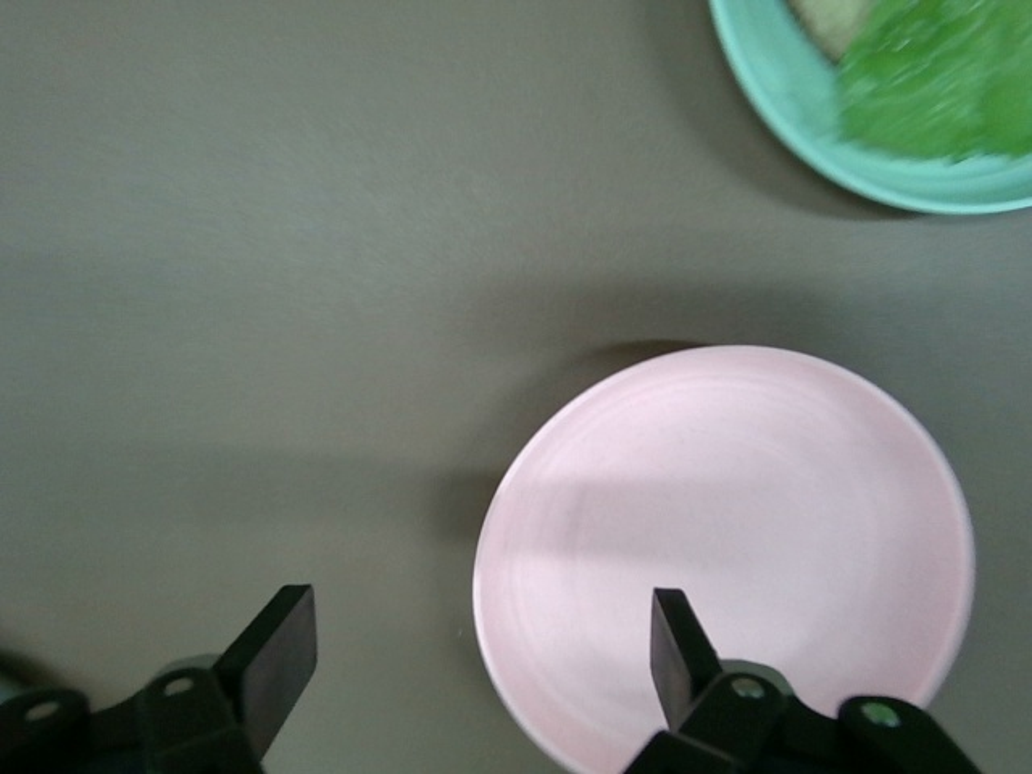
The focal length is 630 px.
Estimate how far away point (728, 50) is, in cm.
22.3
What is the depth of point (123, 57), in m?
0.242
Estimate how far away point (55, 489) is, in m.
0.275
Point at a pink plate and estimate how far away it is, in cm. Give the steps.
Position in the image: (726, 532)
Endpoints: (473, 599), (962, 495)
Apparent size = √((962 − 473)² + (599 − 495)²) = 500 px
Real size ≈ 20.2 cm
Depth = focal length × real size / apparent size = 630 × 20.2 / 500 = 25.5 cm
